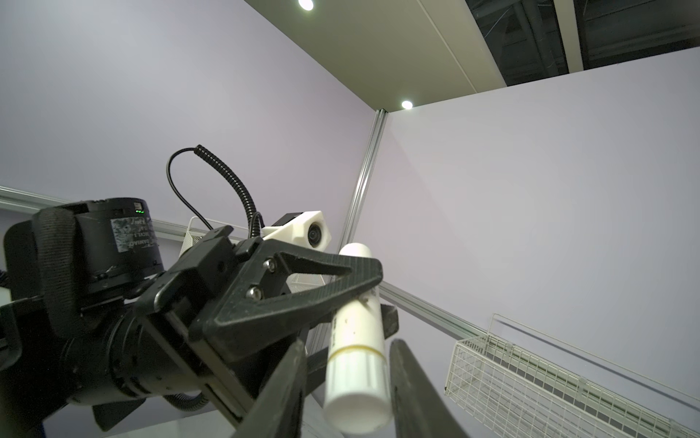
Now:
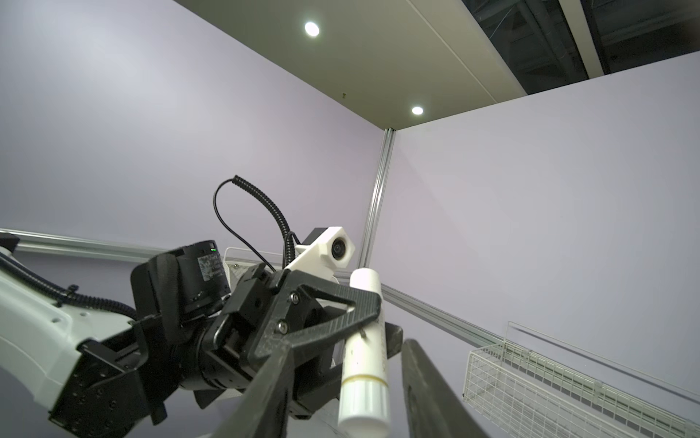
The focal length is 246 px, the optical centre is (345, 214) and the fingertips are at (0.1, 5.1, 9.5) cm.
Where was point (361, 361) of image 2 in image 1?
[359, 330]
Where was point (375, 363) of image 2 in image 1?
[374, 334]
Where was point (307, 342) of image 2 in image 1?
[292, 309]
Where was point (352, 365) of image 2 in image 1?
[347, 335]
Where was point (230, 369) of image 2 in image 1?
[170, 351]
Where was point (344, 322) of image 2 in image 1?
[340, 287]
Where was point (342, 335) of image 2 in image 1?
[336, 302]
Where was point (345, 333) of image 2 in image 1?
[341, 299]
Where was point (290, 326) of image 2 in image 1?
[264, 294]
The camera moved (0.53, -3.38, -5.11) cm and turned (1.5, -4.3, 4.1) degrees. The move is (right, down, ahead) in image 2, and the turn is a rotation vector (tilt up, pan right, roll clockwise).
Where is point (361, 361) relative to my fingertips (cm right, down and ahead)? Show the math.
Match in image 1: (359, 330)
Lens distortion: small
Without the rotation = (359, 330) rotated by (-1.5, 4.3, -4.1) degrees = (387, 337)
Parallax in x = 387 - 361 = 26 px
Pixels from centre = 387 - 345 = 42 px
Depth = (focal length * move right - pixels from centre * move ahead) / parallax = (246 * 0.53 - 42 * (-5.11)) / 26 = (130.38 - (-214.62)) / 26 = 345 / 26 = 13.3 cm
Right of the camera: about 0.9 cm
Down from the camera: about 7.5 cm
Offset = (right, down, depth) - fingertips = (0.9, 7.5, 13.3) - (0.1, 5.1, 9.5) = (0.8, 2.4, 3.8) cm
Between the fingers? no
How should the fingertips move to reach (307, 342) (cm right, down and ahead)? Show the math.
Match in image 1: (292, 309)
Lens distortion: small, but non-square pixels can throw off triangulation
Depth: about 14.2 cm
Right of the camera: about -2.2 cm
Down from the camera: about 6.9 cm
Offset = (right, down, depth) - fingertips = (-2.2, 6.9, 14.2) - (0.1, 5.1, 9.5) = (-2.3, 1.8, 4.7) cm
Between the fingers? no
